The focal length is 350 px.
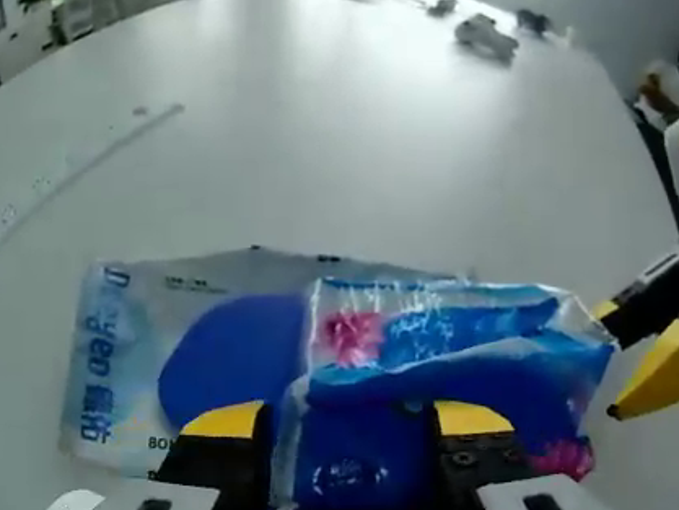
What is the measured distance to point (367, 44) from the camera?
459 millimetres

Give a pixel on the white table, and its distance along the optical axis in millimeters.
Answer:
(319, 134), 284 millimeters

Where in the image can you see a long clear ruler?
(51, 191)

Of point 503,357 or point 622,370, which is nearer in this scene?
point 503,357

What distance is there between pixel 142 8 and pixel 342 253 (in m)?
2.628

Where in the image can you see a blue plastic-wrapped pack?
(433,354)

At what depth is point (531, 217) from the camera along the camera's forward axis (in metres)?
0.250

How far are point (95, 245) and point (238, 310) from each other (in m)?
0.123

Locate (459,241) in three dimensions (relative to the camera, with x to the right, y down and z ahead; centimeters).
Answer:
(8.1, -0.9, 22.3)

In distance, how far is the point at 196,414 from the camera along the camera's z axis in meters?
0.129

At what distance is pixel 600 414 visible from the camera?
15.2 centimetres

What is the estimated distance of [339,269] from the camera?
0.185m

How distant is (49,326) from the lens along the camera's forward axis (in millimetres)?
150

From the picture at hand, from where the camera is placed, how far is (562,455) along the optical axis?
10.7cm

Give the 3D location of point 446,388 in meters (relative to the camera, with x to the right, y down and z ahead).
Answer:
(0.040, 0.049, 0.116)

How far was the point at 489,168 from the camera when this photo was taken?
28.4 centimetres

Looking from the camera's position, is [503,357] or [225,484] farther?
[503,357]

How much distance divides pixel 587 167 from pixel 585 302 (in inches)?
8.63

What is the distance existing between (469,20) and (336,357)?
706 millimetres
